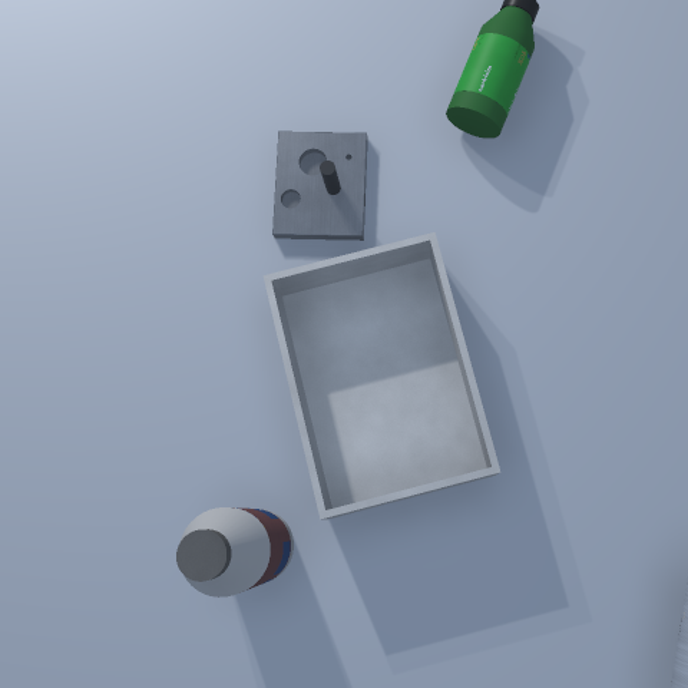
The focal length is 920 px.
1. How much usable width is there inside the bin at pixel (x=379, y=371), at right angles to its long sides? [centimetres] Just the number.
12.4
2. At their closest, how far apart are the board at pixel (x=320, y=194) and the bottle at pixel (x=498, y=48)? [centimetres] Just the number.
6.7
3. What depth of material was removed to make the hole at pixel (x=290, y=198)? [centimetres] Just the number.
0.7
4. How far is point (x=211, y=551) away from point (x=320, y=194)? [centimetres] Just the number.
32.7
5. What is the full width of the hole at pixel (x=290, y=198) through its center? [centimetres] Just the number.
1.6
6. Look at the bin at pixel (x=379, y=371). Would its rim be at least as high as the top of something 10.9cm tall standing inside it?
No
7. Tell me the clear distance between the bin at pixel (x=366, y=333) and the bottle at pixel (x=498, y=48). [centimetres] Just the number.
10.7
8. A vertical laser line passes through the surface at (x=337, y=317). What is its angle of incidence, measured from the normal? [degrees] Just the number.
0
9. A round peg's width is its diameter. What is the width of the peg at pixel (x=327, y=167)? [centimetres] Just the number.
1.2
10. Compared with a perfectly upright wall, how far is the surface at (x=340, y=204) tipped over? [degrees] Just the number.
90
